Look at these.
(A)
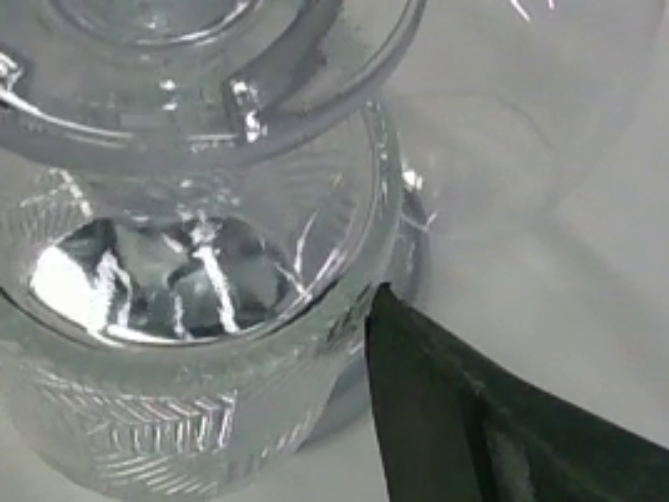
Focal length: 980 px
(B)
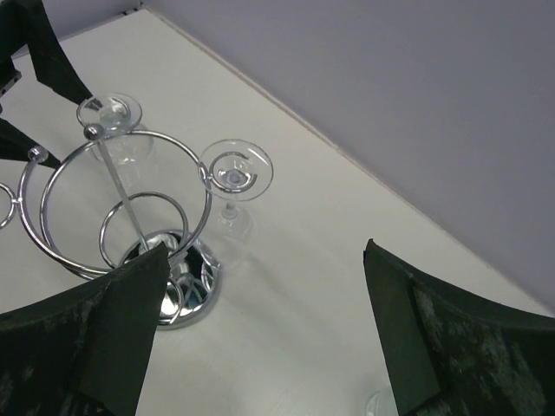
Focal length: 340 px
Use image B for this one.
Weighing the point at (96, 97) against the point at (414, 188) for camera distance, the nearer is the point at (96, 97).
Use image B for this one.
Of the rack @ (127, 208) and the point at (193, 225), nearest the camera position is the rack @ (127, 208).
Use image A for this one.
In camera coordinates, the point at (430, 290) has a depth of 0.344 m.
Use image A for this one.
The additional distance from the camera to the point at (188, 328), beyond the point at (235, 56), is 0.022 m.
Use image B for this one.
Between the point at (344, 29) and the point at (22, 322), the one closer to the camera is the point at (22, 322).
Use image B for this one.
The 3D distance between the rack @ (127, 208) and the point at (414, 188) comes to 0.486 m.
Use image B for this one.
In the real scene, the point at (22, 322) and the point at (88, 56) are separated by 0.789 m, point to point.
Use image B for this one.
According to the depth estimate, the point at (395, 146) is 0.581 m from the camera.
